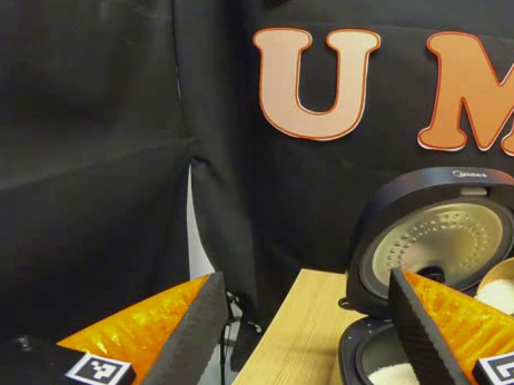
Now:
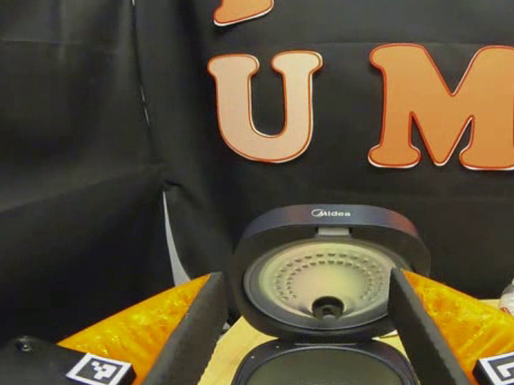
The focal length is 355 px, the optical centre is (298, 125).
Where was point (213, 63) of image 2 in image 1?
[260, 36]
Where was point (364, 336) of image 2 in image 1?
hidden
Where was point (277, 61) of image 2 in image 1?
[333, 38]
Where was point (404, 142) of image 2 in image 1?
[453, 126]
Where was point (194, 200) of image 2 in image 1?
[219, 179]
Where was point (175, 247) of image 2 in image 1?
[196, 230]
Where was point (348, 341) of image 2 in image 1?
hidden
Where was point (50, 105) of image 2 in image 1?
[87, 64]
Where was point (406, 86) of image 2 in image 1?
[459, 73]
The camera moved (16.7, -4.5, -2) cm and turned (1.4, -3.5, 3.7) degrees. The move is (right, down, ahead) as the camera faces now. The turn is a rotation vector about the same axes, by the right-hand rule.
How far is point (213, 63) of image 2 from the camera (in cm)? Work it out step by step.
In image 1: (260, 36)
Lens distortion: too large to triangulate
Depth by eye ≈ 91.8 cm
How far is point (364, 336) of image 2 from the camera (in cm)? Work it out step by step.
In image 1: hidden, so can't triangulate
Depth by eye ≈ 38.5 cm
